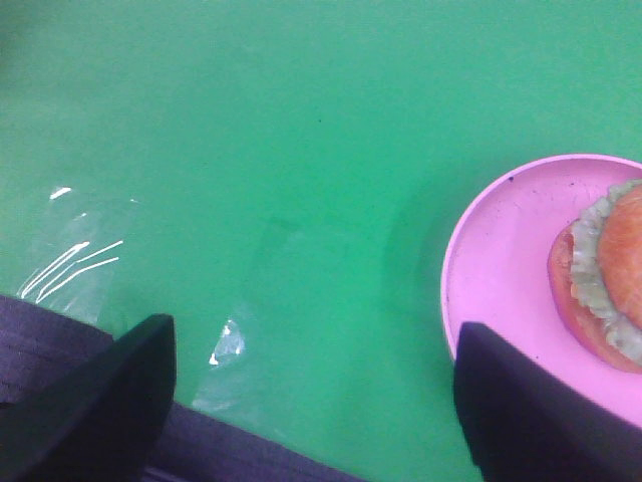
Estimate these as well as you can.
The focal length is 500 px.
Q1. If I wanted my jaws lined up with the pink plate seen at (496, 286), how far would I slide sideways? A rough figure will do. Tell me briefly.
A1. That's 5 inches right.

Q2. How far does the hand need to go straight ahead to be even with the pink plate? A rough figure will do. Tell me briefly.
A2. Approx. 7 inches.

